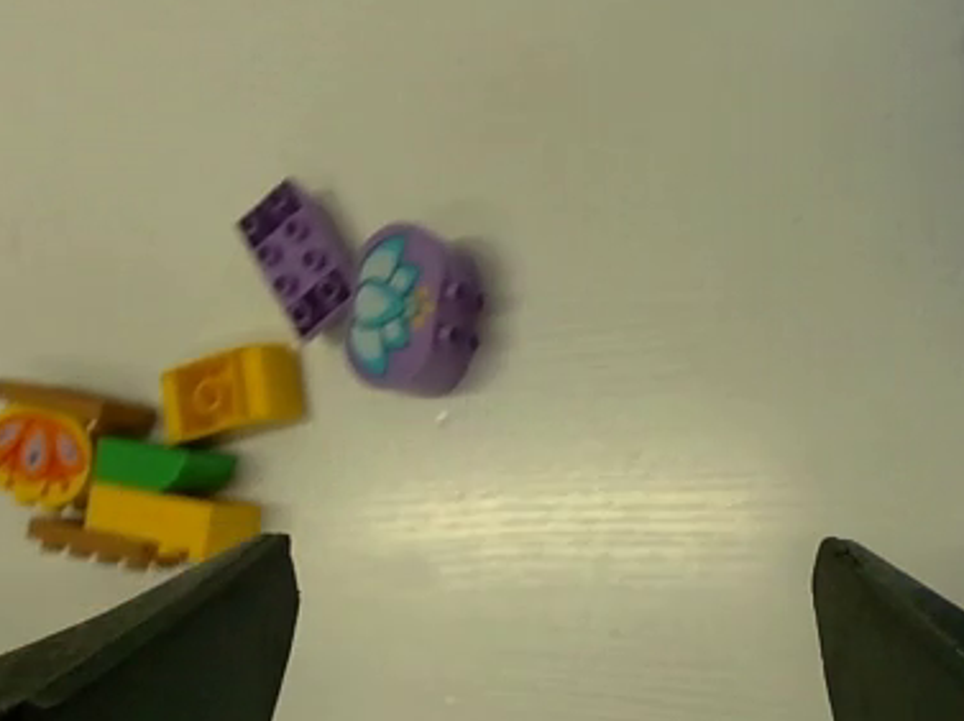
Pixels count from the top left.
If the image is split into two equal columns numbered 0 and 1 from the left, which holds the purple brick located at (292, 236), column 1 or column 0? column 0
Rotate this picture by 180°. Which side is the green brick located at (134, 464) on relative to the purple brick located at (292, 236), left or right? right
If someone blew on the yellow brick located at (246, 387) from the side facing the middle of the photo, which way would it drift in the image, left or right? left
